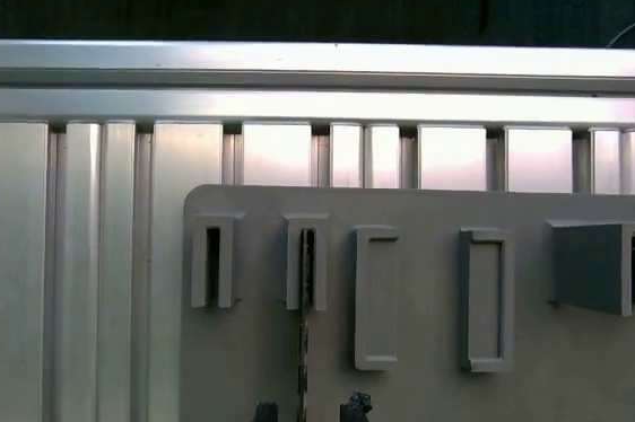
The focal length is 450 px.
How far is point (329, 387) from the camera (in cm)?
19.2
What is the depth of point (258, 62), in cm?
19.9
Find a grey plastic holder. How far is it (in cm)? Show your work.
Pixel: (487, 247)
Edges: (486, 229), (486, 371)
Size in pixels = 371 - 229 = 142 px
True size: about 5.8 cm
Depth = focal length * true size / size in pixels = 450 * 5.8 / 142 = 18.4 cm
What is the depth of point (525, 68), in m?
0.200
